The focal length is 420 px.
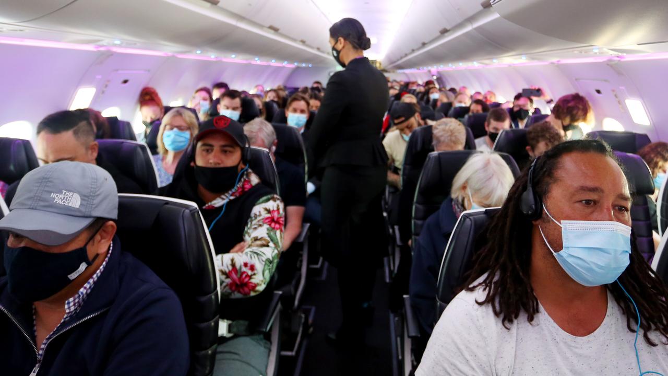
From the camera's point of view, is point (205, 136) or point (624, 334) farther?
point (205, 136)

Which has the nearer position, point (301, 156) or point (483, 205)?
point (483, 205)

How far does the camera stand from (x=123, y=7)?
133 inches

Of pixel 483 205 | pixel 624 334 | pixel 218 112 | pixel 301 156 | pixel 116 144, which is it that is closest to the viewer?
pixel 624 334

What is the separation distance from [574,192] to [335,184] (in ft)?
6.21

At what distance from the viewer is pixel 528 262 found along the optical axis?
1.40m

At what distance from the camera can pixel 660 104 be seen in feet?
17.9

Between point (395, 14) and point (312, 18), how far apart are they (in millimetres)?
2255

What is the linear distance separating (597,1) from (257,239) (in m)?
2.28

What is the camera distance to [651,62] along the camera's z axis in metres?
4.93

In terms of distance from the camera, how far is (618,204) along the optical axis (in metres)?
1.31

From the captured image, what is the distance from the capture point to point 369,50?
2088 centimetres

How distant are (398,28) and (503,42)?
619 cm

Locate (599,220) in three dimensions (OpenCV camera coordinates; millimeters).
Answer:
(828, 102, 1309)

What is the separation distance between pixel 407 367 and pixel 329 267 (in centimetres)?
259

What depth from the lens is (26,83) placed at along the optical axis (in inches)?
201

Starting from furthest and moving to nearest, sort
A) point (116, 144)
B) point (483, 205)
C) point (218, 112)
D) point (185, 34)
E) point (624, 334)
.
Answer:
point (218, 112) > point (185, 34) > point (116, 144) > point (483, 205) > point (624, 334)

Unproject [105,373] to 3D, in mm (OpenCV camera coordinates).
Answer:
(-699, 568, 1284)

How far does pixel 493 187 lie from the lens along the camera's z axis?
2.16m

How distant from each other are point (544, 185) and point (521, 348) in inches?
20.5

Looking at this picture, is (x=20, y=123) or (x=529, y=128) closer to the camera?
(x=529, y=128)

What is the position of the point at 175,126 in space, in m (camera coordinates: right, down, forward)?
(-1.37, -0.53, 3.61)

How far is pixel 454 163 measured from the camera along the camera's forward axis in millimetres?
2809
